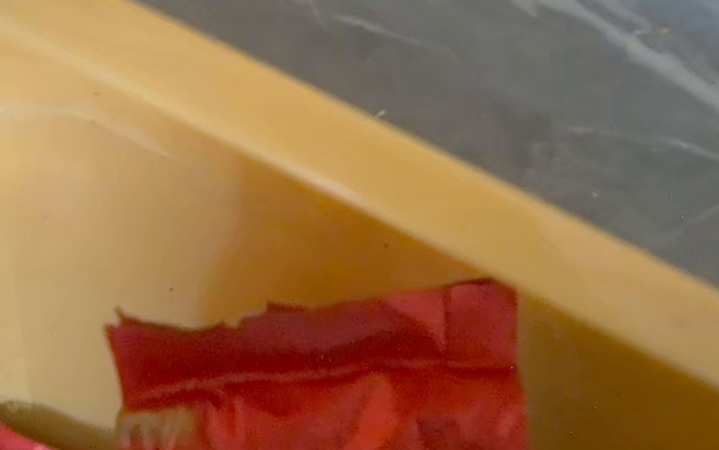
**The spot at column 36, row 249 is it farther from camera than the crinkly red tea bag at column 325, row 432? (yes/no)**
Yes.

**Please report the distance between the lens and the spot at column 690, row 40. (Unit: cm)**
10.6 centimeters.

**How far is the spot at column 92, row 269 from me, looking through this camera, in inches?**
4.2 inches.

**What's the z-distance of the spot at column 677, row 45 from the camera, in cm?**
10.6 centimeters.

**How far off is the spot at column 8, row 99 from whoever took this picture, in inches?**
3.9 inches.

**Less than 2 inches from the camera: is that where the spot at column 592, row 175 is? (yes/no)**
No.

